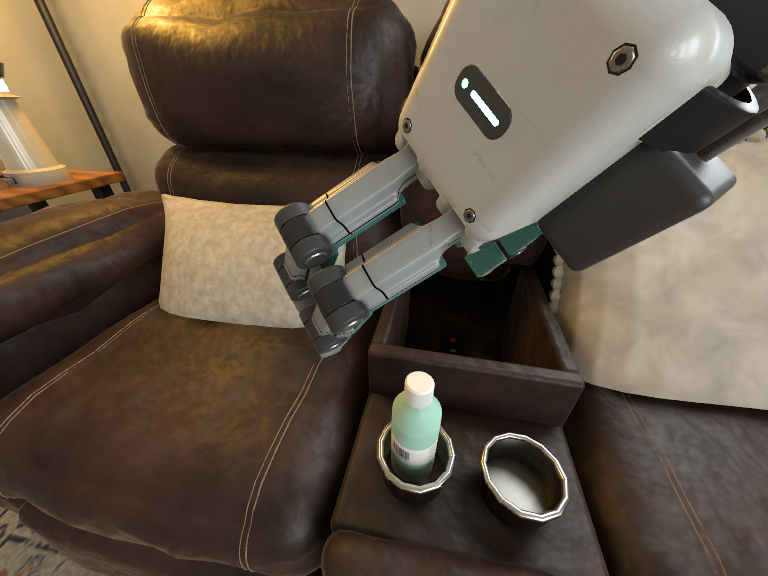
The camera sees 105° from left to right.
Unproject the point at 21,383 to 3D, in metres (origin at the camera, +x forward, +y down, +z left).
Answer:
(0.504, 0.164, 0.622)

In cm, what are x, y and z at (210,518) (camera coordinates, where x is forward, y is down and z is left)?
(34.3, 26.9, 20.2)

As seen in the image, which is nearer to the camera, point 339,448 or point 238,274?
point 339,448

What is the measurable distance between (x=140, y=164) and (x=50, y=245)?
881 millimetres

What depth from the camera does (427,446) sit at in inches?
12.43

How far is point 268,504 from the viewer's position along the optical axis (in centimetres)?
34.2

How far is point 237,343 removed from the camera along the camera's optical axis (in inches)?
20.41

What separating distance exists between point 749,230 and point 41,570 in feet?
4.596

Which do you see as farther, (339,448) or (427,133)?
(339,448)

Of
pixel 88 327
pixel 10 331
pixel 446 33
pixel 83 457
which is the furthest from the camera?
pixel 88 327

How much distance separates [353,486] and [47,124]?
4.786 ft

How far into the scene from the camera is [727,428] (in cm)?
38.8

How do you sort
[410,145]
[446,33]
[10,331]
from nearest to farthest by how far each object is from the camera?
1. [446,33]
2. [410,145]
3. [10,331]

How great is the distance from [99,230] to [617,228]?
32.64 inches

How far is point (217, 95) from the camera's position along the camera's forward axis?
1.935ft

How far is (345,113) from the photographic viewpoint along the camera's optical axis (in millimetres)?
573

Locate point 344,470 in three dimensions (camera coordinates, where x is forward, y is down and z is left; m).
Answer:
(0.409, 0.254, 0.055)

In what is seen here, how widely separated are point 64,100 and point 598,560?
5.728 feet

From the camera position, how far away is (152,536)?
1.136 feet

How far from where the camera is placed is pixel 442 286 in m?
0.960

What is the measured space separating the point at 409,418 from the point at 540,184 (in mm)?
281

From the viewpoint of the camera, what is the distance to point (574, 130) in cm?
5.7

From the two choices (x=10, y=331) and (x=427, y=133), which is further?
(x=10, y=331)
